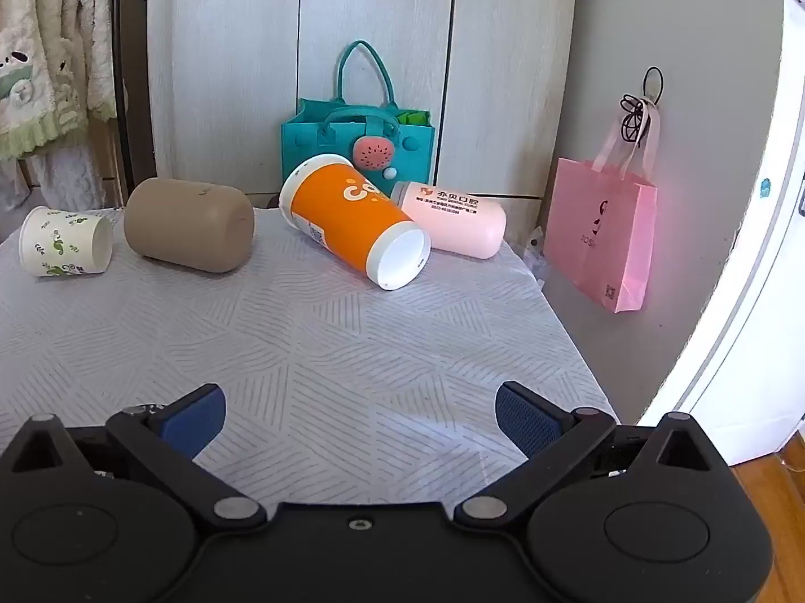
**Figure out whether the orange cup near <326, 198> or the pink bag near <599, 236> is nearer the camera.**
The orange cup sits closer.

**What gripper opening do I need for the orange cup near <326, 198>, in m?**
About 0.068 metres, judging by the image.

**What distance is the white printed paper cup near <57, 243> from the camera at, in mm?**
Roughly 308 millimetres from the viewpoint.

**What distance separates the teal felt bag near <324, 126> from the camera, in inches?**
It's about 29.4 inches away.

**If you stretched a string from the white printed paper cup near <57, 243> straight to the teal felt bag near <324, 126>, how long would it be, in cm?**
They're about 55.4 centimetres apart.

